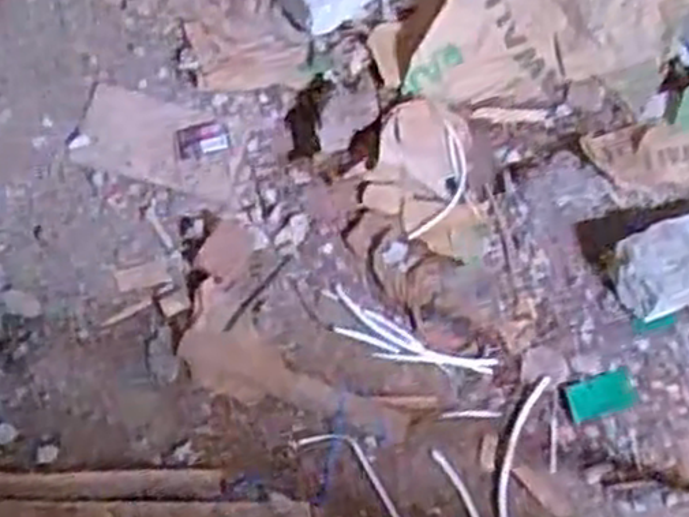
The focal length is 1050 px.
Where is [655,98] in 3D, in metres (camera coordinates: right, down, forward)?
(0.466, -0.239, 1.592)

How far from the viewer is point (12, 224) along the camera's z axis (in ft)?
4.89

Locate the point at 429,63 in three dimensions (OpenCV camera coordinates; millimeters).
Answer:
(126, -291, 1573)

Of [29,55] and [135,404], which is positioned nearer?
[135,404]

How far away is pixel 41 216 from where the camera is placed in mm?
1501

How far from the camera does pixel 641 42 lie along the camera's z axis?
1.59 metres

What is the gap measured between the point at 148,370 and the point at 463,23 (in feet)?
2.24

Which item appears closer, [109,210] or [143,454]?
[143,454]

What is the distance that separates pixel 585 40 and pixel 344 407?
669mm

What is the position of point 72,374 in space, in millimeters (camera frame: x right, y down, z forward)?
(-368, 157, 1402)

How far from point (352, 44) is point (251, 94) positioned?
0.17 meters

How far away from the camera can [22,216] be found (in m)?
1.50

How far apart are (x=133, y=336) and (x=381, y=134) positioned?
0.47 metres

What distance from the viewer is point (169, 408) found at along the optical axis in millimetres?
1407

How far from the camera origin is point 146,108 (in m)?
1.59

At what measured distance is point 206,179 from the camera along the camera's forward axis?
1553mm

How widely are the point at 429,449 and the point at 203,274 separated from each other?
1.314 feet

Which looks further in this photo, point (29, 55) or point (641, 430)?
point (29, 55)

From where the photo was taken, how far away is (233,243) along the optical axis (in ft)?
4.97

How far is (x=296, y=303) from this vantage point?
1.48m

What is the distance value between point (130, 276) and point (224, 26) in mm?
434
